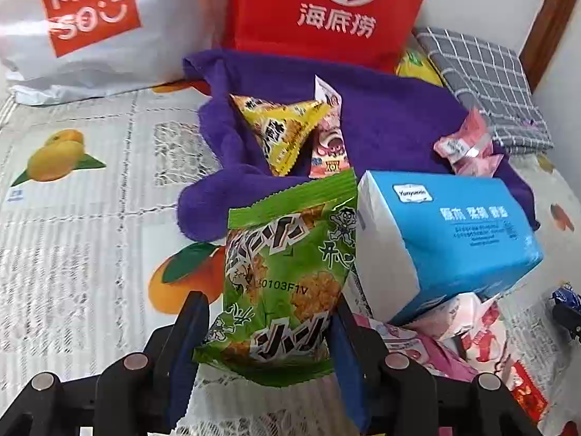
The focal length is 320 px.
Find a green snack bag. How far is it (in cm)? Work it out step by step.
Location: (292, 243)
Endpoints: (258, 383), (298, 185)
Span in the image = sqrt((298 - 258)**2 + (383 - 185)**2) = 202 px
True span ~ 7.2 cm
Distance from the camera = focal length * true span / span in the image = 320 * 7.2 / 202 = 11.4 cm
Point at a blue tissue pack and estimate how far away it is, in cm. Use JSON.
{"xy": [432, 235], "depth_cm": 16.9}
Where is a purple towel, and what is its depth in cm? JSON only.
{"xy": [391, 119], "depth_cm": 35.2}
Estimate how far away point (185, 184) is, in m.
0.235
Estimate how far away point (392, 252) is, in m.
0.174
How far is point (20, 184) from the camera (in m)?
0.208
